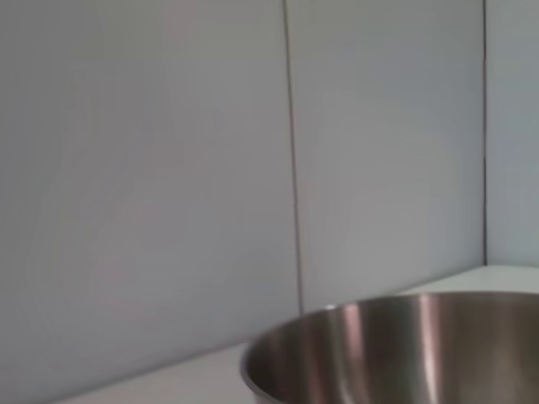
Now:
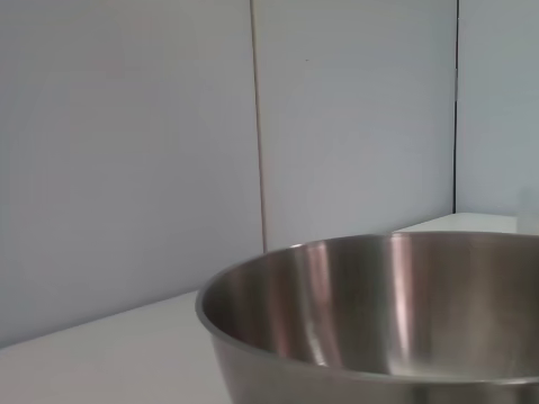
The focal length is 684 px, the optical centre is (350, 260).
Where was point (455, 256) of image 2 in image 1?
[480, 314]
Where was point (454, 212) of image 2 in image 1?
[485, 263]
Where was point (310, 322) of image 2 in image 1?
[343, 379]
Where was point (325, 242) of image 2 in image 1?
[357, 303]
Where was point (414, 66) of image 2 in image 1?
[441, 127]
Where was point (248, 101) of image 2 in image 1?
[283, 166]
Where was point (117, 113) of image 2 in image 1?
[164, 182]
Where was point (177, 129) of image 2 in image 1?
[218, 195]
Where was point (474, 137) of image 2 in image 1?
[501, 192]
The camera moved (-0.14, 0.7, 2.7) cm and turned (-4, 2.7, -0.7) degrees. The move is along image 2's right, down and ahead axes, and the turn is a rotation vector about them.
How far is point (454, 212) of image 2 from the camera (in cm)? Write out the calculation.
Match in image 1: (485, 263)
Lens distortion: small
Corrected for the turn = (485, 263) rotated by (4, -2.7, 0.7) degrees = (452, 217)
Parallax in y = 217 - 212 = 5 px, too small to triangulate
Depth ≈ 100.0 cm
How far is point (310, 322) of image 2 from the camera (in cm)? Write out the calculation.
Match in image 1: (343, 379)
Lens distortion: small
Corrected for the turn = (343, 379) rotated by (4, -2.7, 0.7) degrees = (310, 330)
Parallax in y = 330 - 322 = 8 px, too small to triangulate
Depth ≈ 38.1 cm
